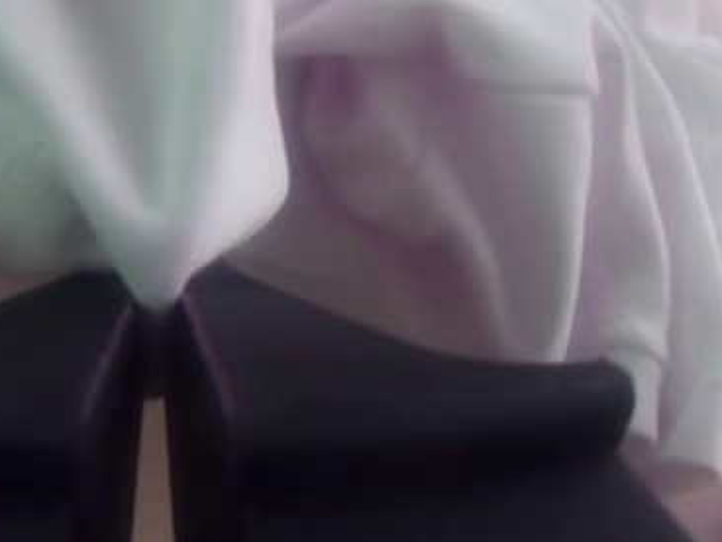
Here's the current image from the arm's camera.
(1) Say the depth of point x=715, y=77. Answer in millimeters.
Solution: In camera coordinates, point x=715, y=77 has a depth of 249 mm.
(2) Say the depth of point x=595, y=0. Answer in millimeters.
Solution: In camera coordinates, point x=595, y=0 has a depth of 242 mm.
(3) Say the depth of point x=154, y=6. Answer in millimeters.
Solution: In camera coordinates, point x=154, y=6 has a depth of 95 mm.
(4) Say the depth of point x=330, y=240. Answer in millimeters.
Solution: In camera coordinates, point x=330, y=240 has a depth of 182 mm.
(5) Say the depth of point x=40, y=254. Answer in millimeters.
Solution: In camera coordinates, point x=40, y=254 has a depth of 100 mm.
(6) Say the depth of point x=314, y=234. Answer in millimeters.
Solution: In camera coordinates, point x=314, y=234 has a depth of 180 mm.
